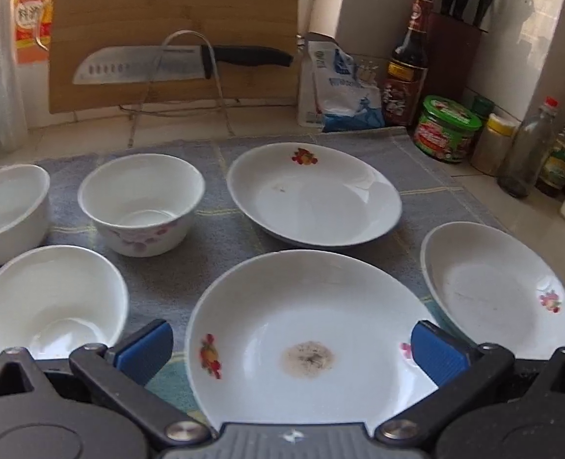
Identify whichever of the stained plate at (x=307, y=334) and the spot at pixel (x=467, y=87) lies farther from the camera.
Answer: the spot at pixel (x=467, y=87)
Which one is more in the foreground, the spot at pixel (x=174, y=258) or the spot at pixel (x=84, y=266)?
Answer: the spot at pixel (x=84, y=266)
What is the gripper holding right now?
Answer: Nothing, it appears empty
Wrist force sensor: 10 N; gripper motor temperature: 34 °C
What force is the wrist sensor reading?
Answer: 10 N
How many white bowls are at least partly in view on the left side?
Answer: Three bowls
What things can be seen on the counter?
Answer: Plates, bowls, a cloth, a cutting board, a knife, bottles, jars and a bag
